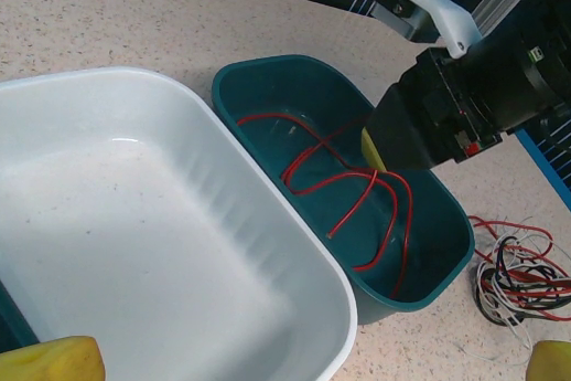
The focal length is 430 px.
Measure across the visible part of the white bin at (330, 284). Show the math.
Physical span: about 17.0 cm
Opposite edges: (27, 342), (249, 156)
Apparent span = sqrt((249 - 27)^2 + (342 - 156)^2) = 290 px
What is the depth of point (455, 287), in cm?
42.6
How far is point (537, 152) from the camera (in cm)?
73.4
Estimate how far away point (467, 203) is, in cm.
52.4
